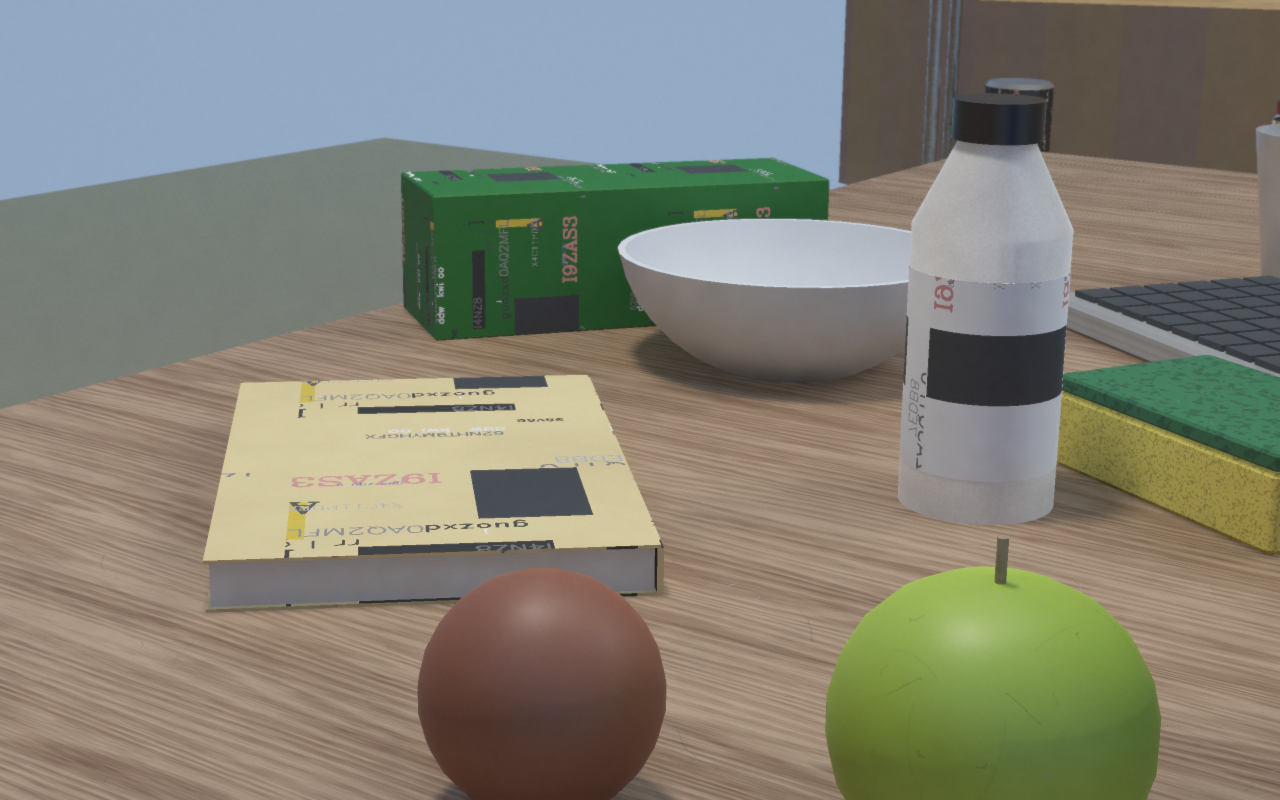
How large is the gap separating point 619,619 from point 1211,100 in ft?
14.989

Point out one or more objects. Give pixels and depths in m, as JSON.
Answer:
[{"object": "box", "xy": [567, 237], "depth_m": 0.890}, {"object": "book", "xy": [421, 493], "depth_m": 0.625}]

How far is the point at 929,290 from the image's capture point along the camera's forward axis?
64.2 centimetres

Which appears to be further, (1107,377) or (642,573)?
(1107,377)

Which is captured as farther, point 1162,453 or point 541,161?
point 541,161

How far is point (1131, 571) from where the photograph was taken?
611 mm

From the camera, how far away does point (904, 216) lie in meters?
1.199

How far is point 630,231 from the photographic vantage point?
899 mm

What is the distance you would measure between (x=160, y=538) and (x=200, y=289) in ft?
13.111

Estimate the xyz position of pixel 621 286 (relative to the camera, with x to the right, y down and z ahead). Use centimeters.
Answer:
(-0.9, -5.2, 90.4)

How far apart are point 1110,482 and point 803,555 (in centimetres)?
13.3

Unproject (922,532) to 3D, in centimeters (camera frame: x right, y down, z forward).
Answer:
(9.2, 4.3, 64.4)

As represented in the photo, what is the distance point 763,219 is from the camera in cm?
91.0

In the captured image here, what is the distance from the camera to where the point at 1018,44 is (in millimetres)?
5294

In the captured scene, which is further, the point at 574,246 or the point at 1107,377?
the point at 574,246

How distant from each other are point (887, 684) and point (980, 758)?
25mm

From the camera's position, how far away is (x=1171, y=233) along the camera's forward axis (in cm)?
115.7

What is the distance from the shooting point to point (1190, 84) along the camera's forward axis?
4.777 meters
